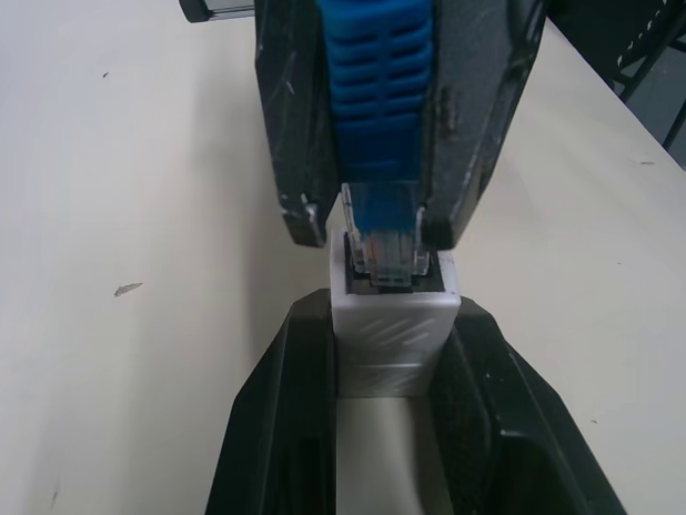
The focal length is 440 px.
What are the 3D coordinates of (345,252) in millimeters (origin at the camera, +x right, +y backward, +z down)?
(0, -73, -1)

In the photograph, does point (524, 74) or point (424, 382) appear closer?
point (524, 74)

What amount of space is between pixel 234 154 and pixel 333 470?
11.4cm

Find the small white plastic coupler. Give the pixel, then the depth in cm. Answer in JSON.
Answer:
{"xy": [394, 320], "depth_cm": 7.1}

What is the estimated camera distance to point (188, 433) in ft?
0.293

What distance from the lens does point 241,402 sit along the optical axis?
6.4 cm

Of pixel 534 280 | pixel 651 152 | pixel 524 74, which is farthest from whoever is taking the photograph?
pixel 651 152

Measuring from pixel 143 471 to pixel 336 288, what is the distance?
0.181 ft

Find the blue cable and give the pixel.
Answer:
(379,128)

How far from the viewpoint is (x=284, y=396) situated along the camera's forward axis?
0.062 meters

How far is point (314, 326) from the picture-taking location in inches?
2.89

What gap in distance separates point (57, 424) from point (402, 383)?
2.84 inches

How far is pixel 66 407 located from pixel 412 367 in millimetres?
74

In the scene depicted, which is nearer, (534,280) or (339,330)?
(339,330)

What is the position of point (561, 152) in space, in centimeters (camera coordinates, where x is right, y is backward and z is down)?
(7.7, -15.4, -3.7)

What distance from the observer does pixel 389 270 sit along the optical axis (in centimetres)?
6.7

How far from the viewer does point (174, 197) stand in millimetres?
137

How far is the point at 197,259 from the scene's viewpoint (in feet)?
0.390

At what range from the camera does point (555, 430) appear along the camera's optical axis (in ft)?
0.197
